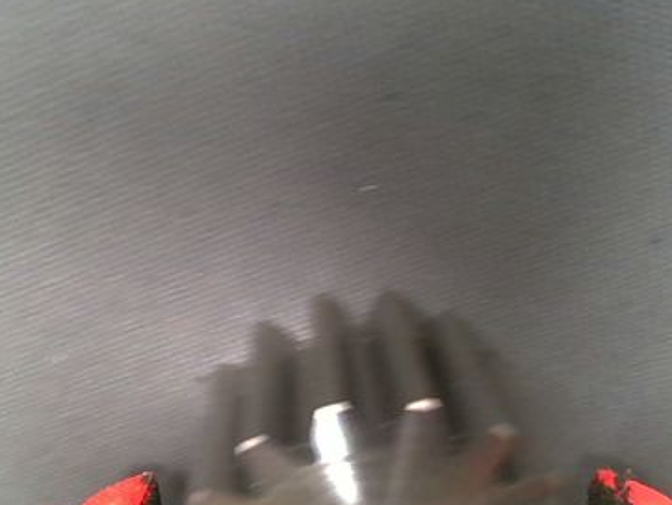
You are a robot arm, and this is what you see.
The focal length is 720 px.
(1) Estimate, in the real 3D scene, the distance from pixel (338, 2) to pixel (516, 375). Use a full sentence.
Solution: Going straight from pixel (338, 2) to pixel (516, 375) covers 52 mm.
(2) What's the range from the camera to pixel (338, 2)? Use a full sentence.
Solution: From where the picture was taken, pixel (338, 2) is about 76 mm away.
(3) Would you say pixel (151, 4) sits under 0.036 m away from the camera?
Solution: No
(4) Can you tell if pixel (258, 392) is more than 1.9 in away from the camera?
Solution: Yes
